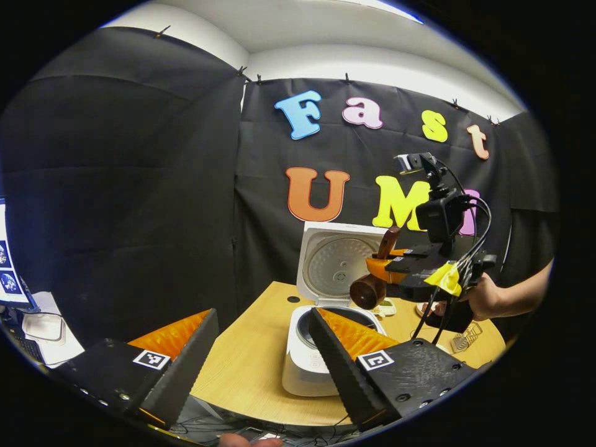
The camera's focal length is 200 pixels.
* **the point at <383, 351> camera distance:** 7 centimetres
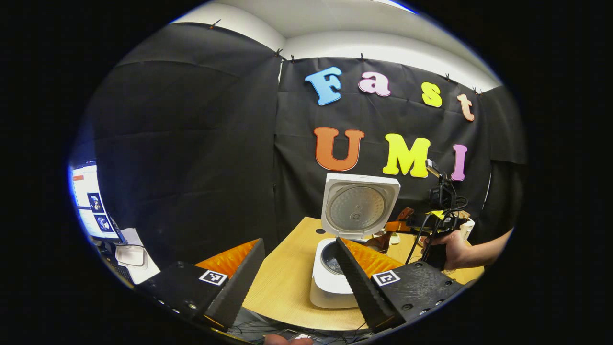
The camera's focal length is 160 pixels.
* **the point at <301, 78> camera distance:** 89 centimetres
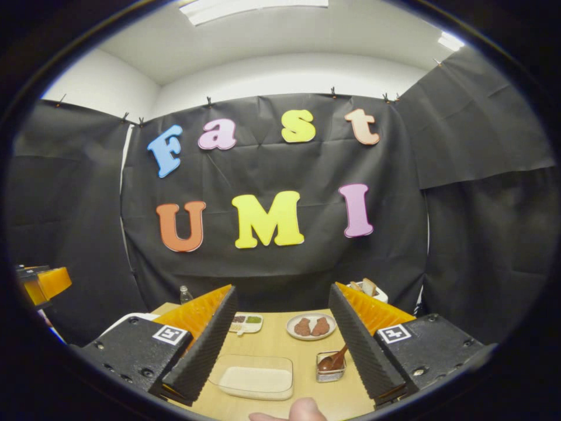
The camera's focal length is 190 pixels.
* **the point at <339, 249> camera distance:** 93 centimetres
